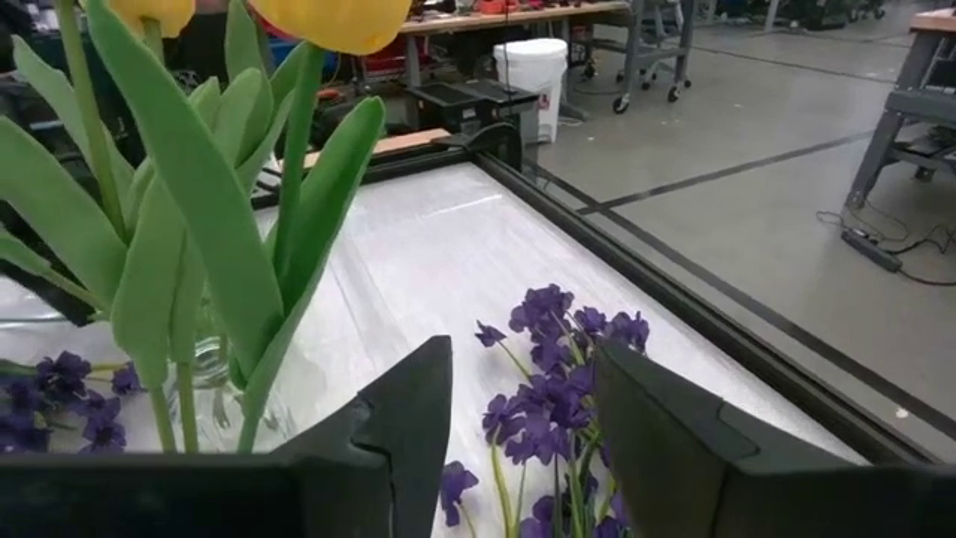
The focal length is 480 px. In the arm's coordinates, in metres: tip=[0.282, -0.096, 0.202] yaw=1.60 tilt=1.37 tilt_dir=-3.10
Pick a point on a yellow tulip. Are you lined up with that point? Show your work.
Yellow tulip: at (350, 27)
Going straight down, the gripper lands: below the image
Offset right in the image ≈ -0.028 m
Offset up in the image ≈ 0.011 m
Image right, in the arm's axes = (cos(yaw), sin(yaw)) = (cos(1.60), sin(1.60)) = (-0.029, 1.000)
Image up, in the arm's axes = (-sin(yaw), cos(yaw)) = (-1.000, -0.029)
Move = offset right · image right + offset up · image up = -0.028 · (-0.029, 1.000) + 0.011 · (-1.000, -0.029) = (-0.010, -0.028) m
Target = tip + move = (0.282, -0.096) + (-0.010, -0.028) = (0.272, -0.124) m
Length of the move = √((-0.010)² + (-0.028)²) = 0.030 m
Lined up (within 0.02 m)? 0.030 ≥ 0.02, so no
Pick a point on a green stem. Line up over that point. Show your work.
Green stem: at (100, 165)
Going straight down, the gripper lands: below the image
Offset right in the image ≈ -0.126 m
Offset up in the image ≈ 0.061 m
Image right, in the arm's axes = (cos(yaw), sin(yaw)) = (cos(1.60), sin(1.60)) = (-0.029, 1.000)
Image up, in the arm's axes = (-sin(yaw), cos(yaw)) = (-1.000, -0.029)
Move = offset right · image right + offset up · image up = -0.126 · (-0.029, 1.000) + 0.061 · (-1.000, -0.029) = (-0.057, -0.128) m
Target = tip + move = (0.282, -0.096) + (-0.057, -0.128) = (0.225, -0.224) m
Length of the move = √((-0.057)² + (-0.128)²) = 0.140 m
Already lined up (within 0.02 m)? 0.140 ≥ 0.02, so no
